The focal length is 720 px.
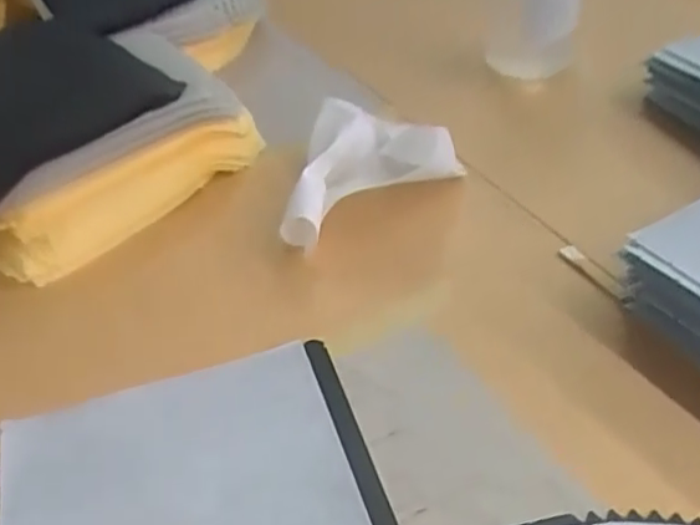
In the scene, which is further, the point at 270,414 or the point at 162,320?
the point at 162,320

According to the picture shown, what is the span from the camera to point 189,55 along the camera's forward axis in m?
0.553

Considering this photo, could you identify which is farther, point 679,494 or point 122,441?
point 122,441

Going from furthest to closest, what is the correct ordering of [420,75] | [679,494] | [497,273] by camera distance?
[420,75], [497,273], [679,494]

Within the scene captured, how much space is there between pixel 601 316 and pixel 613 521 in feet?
0.371

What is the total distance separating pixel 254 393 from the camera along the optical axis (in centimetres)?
32.1

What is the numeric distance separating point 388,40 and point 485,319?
1.805ft

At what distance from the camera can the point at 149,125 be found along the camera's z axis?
16.56 inches

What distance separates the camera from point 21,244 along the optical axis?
15.20 inches

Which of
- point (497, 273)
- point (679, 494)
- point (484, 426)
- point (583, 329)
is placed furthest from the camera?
point (497, 273)

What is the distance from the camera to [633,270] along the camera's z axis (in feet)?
1.096

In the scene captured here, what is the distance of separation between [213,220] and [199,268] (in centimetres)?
3.3

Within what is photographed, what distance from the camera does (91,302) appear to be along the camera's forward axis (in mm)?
399

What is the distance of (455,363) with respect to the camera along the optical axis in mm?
341

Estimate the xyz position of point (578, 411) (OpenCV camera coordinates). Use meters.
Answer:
(0.101, 0.066, 0.318)

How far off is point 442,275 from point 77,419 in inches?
7.69

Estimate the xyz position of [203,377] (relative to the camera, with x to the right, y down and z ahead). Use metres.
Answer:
(-0.068, 0.053, 0.335)

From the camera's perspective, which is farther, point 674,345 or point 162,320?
point 162,320

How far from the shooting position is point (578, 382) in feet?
1.089

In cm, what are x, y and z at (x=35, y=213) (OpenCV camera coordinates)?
(-16.6, -2.6, 38.2)

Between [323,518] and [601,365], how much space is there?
5.91 inches

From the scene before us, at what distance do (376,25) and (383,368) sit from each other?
1.792 feet

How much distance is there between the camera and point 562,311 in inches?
14.36
